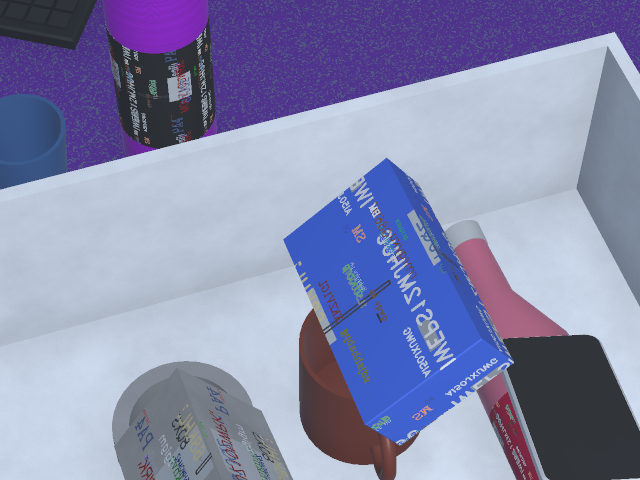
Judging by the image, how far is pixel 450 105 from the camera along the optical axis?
116.4 centimetres

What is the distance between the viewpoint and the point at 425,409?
3.380 ft

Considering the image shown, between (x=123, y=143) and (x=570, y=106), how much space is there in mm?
355

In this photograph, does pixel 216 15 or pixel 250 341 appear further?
pixel 216 15

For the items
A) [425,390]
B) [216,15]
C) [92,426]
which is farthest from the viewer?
[216,15]

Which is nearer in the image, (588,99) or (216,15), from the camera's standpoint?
(588,99)

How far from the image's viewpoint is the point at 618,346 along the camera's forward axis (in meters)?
1.220

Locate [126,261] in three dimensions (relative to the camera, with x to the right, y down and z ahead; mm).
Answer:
(-139, 15, 1184)

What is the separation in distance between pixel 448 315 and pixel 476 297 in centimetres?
4.4

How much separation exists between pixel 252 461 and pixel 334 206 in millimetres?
189

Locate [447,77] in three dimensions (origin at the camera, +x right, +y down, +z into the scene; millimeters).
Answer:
(89, -113, 1150)

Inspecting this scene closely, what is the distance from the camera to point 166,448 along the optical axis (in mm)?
1037

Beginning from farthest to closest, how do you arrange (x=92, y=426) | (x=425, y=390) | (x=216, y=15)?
(x=216, y=15)
(x=92, y=426)
(x=425, y=390)

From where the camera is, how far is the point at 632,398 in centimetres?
119.5

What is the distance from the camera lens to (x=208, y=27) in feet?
3.979

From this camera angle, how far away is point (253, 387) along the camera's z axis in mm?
1198

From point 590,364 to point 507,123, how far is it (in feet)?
0.653

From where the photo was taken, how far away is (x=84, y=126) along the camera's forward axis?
4.403 feet

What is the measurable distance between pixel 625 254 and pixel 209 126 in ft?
1.096

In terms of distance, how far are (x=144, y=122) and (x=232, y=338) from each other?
17.9 centimetres

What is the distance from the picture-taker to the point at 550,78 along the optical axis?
3.862ft

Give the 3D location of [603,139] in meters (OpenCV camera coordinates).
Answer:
(0.210, -0.074, 1.222)

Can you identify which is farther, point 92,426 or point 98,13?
point 98,13
